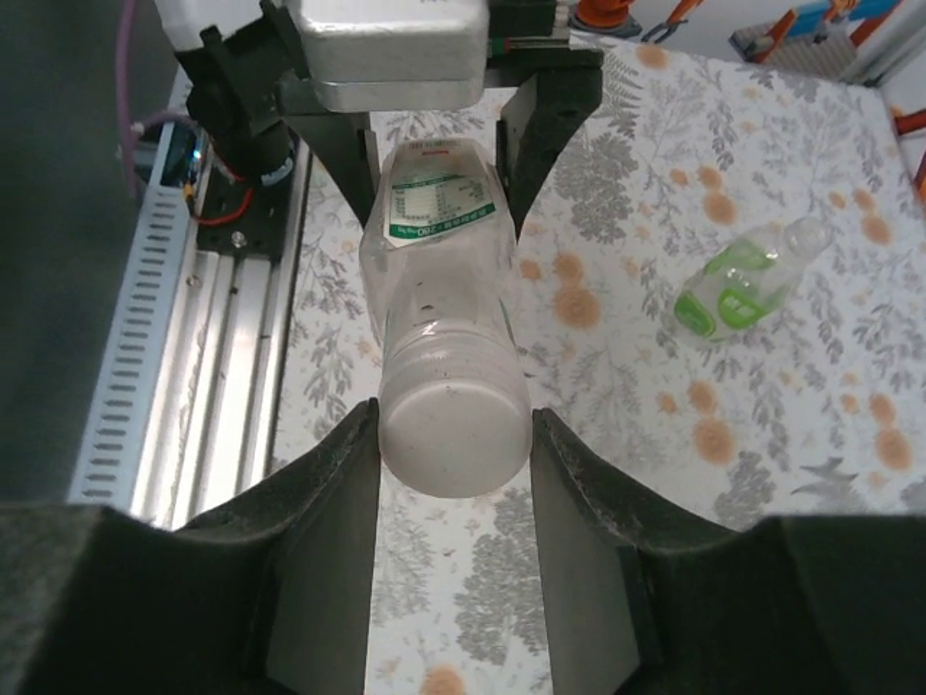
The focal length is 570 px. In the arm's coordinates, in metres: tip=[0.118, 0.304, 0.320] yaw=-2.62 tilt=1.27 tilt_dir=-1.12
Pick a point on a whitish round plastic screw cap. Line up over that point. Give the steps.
Whitish round plastic screw cap: at (453, 433)
Where the gripper would land: (459, 418)
Gap right in the picture ≈ -0.003 m
Gap up in the picture ≈ -0.007 m
Picture right, in the arm's axes = (cos(yaw), sin(yaw)) = (cos(-2.62), sin(-2.62)) = (-0.867, -0.498)
Picture up, in the arm's axes = (-sin(yaw), cos(yaw)) = (0.498, -0.867)
Move = gap right · picture right + gap up · picture up = -0.003 · (-0.867, -0.498) + (-0.007) · (0.498, -0.867) = (-0.001, 0.008) m
Target = tip + move = (0.118, 0.304) + (-0.001, 0.008) = (0.117, 0.312) m
Length of the move = √((-0.001)² + 0.008²) = 0.008 m
Lined up already (within 0.02 m)? 0.008 < 0.02, so yes
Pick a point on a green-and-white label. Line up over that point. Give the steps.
Green-and-white label: at (440, 200)
Where the gripper would land: (459, 418)
Gap right in the picture ≈ 0.000 m
Gap up in the picture ≈ 0.096 m
Picture right, in the arm's axes = (cos(yaw), sin(yaw)) = (cos(-2.62), sin(-2.62)) = (-0.867, -0.498)
Picture up, in the arm's axes = (-sin(yaw), cos(yaw)) = (0.498, -0.867)
Move = gap right · picture right + gap up · picture up = 0.000 · (-0.867, -0.498) + 0.096 · (0.498, -0.867) = (0.048, -0.083) m
Target = tip + move = (0.118, 0.304) + (0.048, -0.083) = (0.166, 0.221) m
Length of the move = √(0.048² + (-0.083)²) = 0.096 m
Lined up already (within 0.02 m)? 0.096 ≥ 0.02, so no
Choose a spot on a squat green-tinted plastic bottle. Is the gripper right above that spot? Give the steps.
Squat green-tinted plastic bottle: at (738, 284)
Where the gripper would land: (459, 418)
Gap right in the picture ≈ 0.267 m
Gap up in the picture ≈ 0.180 m
Picture right, in the arm's axes = (cos(yaw), sin(yaw)) = (cos(-2.62), sin(-2.62)) = (-0.867, -0.498)
Picture up, in the arm's axes = (-sin(yaw), cos(yaw)) = (0.498, -0.867)
Move = gap right · picture right + gap up · picture up = 0.267 · (-0.867, -0.498) + 0.180 · (0.498, -0.867) = (-0.142, -0.289) m
Target = tip + move = (0.118, 0.304) + (-0.142, -0.289) = (-0.024, 0.015) m
Length of the move = √((-0.142)² + (-0.289)²) = 0.322 m
Lined up (within 0.02 m)? 0.322 ≥ 0.02, so no
